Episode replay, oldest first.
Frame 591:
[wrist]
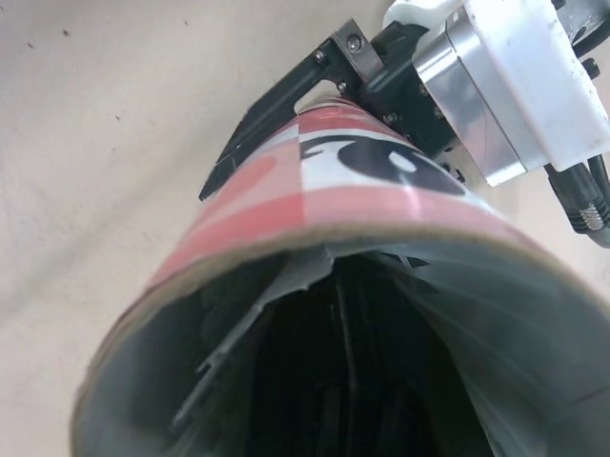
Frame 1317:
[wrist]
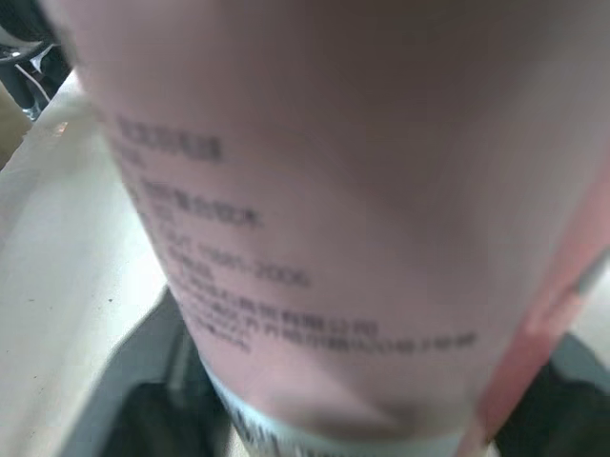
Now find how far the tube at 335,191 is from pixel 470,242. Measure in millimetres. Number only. 16
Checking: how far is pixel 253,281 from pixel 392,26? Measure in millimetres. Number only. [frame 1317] 31
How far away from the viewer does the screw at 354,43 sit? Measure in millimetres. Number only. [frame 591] 115
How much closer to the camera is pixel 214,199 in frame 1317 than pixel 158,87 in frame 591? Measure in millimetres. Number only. 117
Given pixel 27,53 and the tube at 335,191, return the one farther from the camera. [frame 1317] pixel 27,53
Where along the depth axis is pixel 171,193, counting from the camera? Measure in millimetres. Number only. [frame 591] 168
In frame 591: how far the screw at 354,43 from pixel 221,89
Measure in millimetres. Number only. 74
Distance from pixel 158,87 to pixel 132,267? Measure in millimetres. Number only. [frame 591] 80
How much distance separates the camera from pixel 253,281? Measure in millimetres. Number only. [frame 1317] 45
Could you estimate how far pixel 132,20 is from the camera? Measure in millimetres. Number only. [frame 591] 150
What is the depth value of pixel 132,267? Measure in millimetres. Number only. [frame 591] 168
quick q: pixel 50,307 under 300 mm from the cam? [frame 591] Yes
